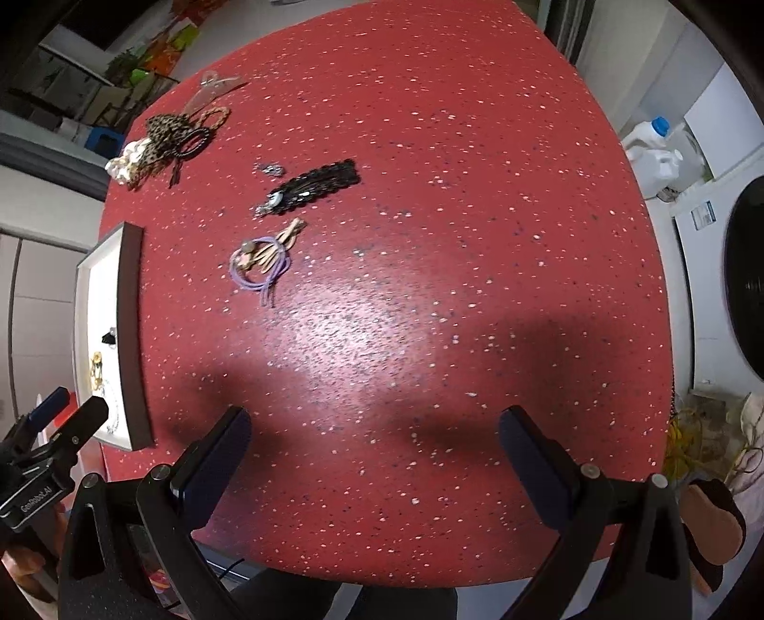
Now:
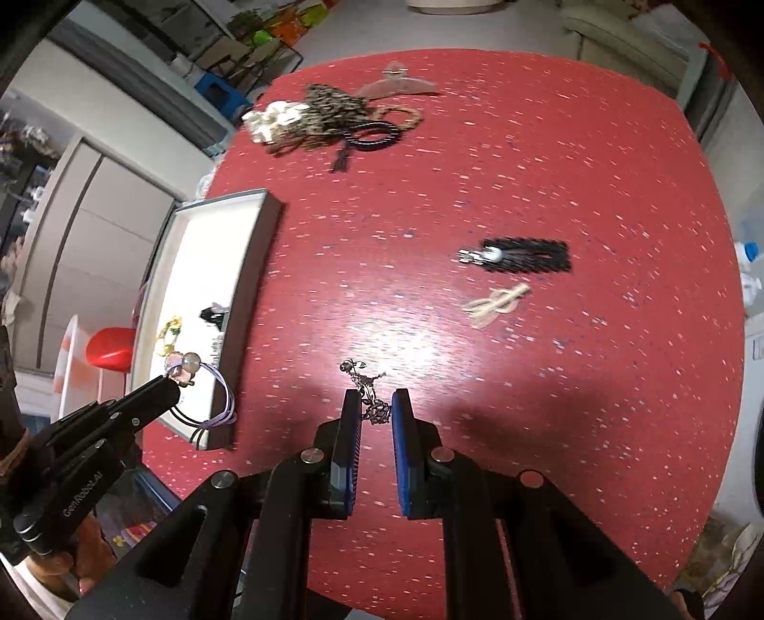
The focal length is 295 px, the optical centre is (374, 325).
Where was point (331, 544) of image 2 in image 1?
[243, 507]
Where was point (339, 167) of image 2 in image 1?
[174, 181]
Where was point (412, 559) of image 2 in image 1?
[308, 508]
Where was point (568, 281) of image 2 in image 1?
[359, 191]
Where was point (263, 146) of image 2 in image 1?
[127, 185]
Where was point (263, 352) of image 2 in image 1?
[151, 352]
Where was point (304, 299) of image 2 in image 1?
[165, 298]
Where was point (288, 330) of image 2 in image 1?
[160, 327]
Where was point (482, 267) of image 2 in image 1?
[275, 213]
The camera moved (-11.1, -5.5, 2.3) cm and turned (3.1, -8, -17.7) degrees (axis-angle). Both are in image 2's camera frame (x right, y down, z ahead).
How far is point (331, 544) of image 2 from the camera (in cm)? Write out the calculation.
In image 1: (243, 507)
Lens distortion: too large to triangulate
Depth by eye ≈ 22.3 cm
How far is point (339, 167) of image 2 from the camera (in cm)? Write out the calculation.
In image 1: (174, 181)
Lens distortion: too large to triangulate
Depth by eye ≈ 30.0 cm
